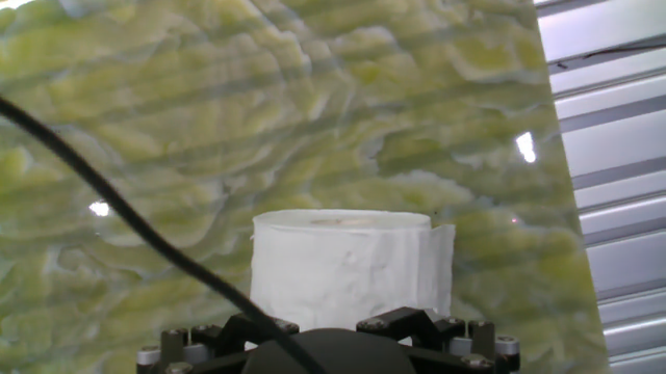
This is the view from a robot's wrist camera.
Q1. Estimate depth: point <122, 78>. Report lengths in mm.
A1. 340 mm

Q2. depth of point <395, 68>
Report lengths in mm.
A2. 327 mm

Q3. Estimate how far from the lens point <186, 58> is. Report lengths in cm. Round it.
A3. 34 cm

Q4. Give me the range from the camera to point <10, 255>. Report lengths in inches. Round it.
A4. 14 in

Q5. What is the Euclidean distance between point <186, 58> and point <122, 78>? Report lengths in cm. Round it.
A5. 5 cm

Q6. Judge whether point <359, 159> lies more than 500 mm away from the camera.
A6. nope

